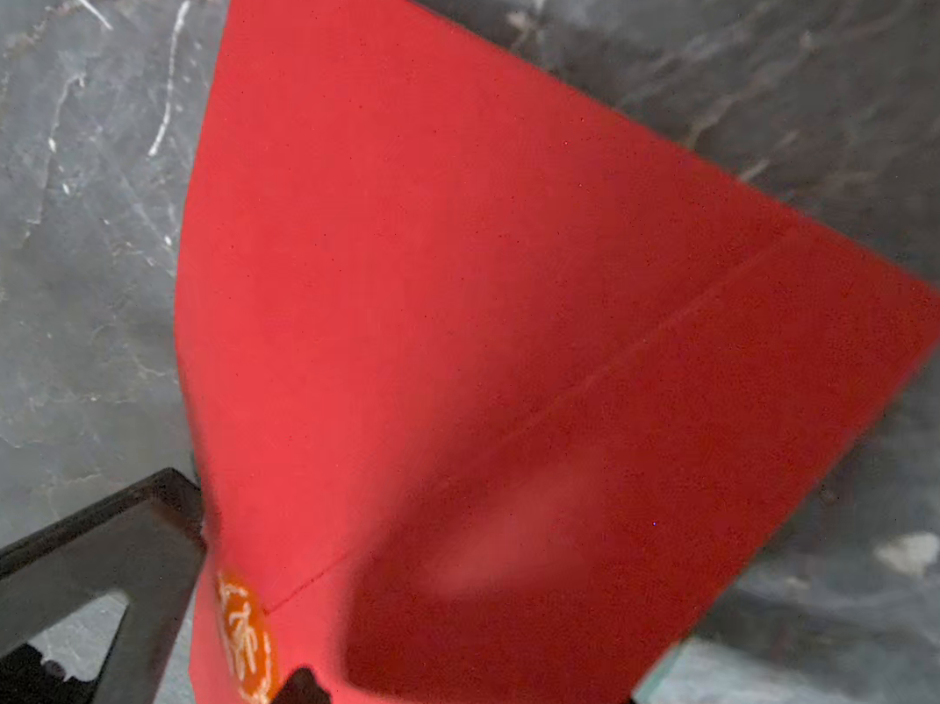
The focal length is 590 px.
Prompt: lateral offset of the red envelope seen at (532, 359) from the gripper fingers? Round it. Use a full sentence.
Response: Centering the tool tip on the red envelope seen at (532, 359) calls for a sideways translation of 1 cm right.

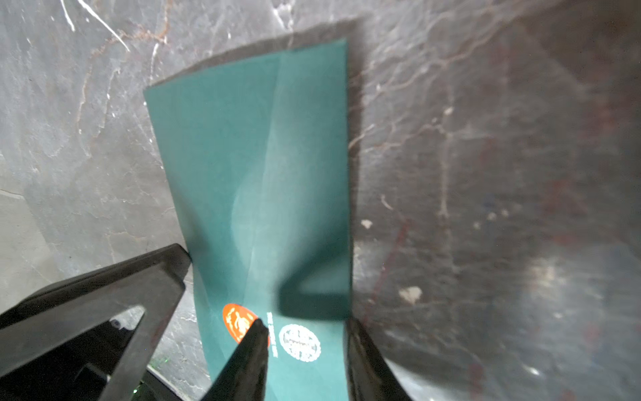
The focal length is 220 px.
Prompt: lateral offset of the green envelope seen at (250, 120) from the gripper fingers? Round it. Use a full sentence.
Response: Centering the tool tip on the green envelope seen at (250, 120) calls for a sideways translation of 2 cm left.

